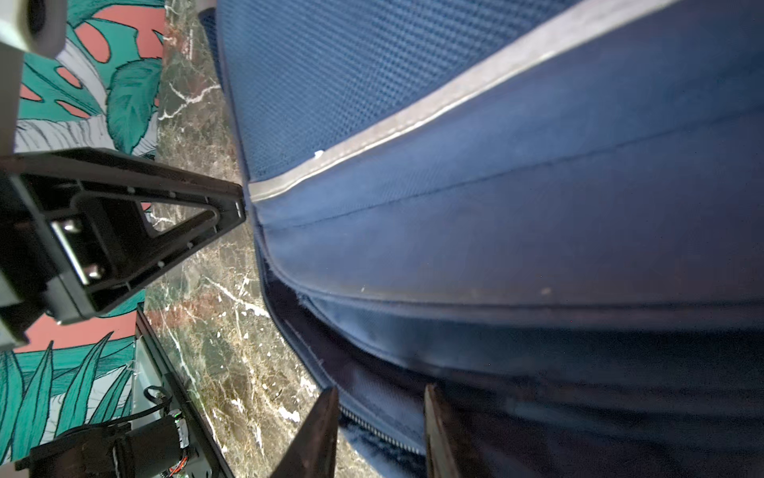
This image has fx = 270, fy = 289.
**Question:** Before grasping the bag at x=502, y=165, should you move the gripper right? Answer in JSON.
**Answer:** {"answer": true}

